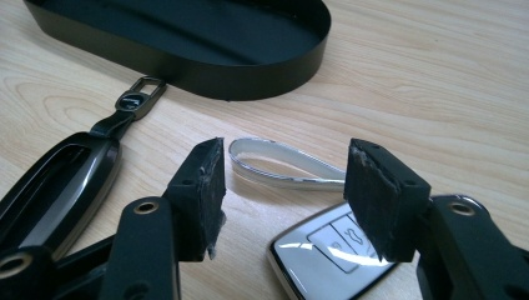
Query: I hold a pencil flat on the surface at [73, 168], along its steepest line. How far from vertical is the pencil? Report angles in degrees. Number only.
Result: 86
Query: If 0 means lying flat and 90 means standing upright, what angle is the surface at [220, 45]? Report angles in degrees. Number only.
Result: 0
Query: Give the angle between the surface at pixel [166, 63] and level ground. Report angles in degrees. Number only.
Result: 90
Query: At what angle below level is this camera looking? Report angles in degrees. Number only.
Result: 51
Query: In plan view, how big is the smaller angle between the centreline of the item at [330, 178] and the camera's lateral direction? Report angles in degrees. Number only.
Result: 13
